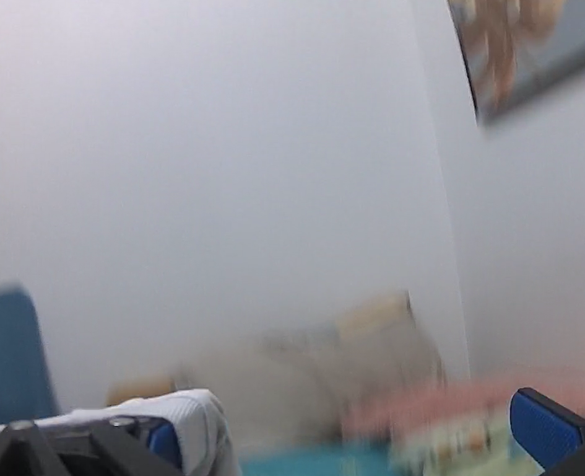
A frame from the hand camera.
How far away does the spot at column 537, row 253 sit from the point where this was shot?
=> approximately 0.97 meters
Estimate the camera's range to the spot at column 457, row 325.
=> approximately 1.37 meters
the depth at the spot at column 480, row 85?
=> approximately 1.07 meters
